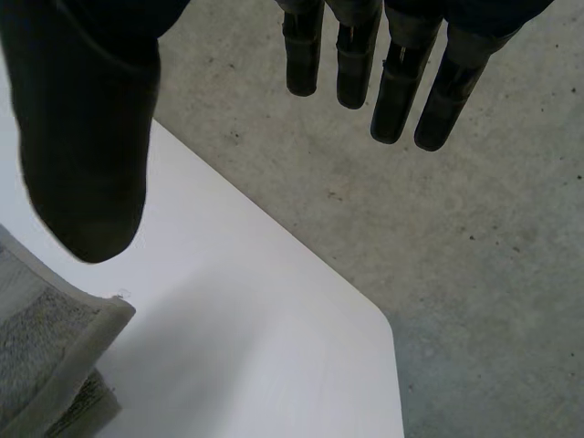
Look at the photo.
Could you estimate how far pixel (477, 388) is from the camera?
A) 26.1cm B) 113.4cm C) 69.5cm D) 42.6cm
C
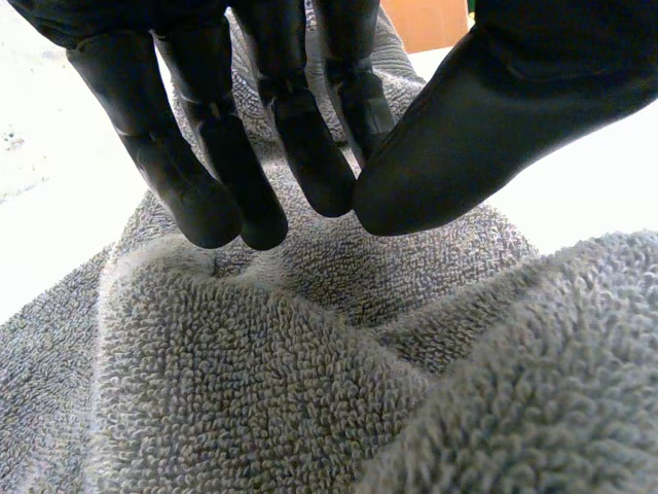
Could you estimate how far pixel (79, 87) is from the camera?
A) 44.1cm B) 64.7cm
B
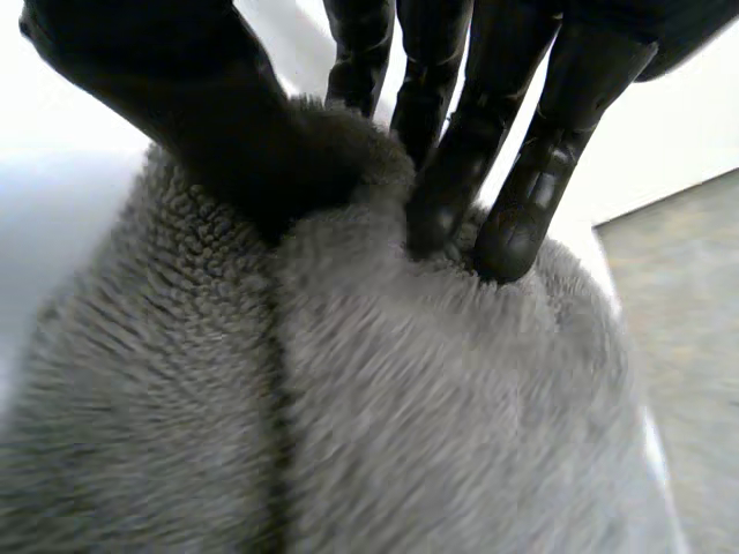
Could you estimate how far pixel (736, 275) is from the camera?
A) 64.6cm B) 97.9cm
A
